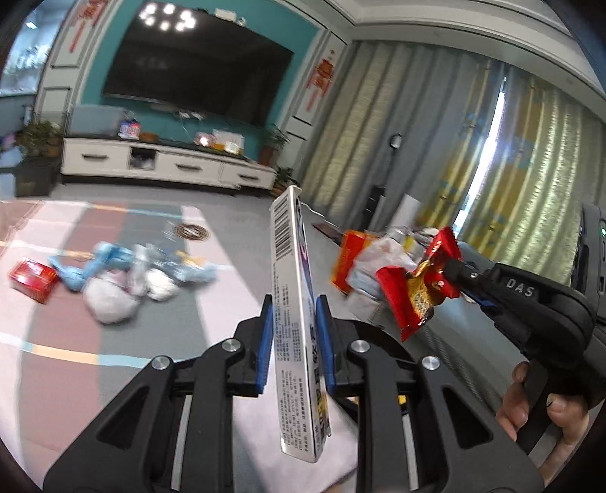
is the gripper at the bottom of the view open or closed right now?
it's closed around a thin white box.
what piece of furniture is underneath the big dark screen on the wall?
a long white cabinet
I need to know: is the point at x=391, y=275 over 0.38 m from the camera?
No
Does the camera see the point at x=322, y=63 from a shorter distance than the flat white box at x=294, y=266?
No
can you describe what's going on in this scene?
it's a living room with a striped cloth in front that has some crumpled plastic and a small red packet on it. a gripper in the foreground is holding a slim box, and a hand on the right is using another black gripper to hold a shiny red and gold wrapper. behind them are a wall-mounted screen and tall curtains.
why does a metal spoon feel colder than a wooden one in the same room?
metal conducts heat away from your hand faster than wood does.
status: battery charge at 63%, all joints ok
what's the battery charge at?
the battery charge is at 63%.
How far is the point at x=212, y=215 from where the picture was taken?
~1.64 m
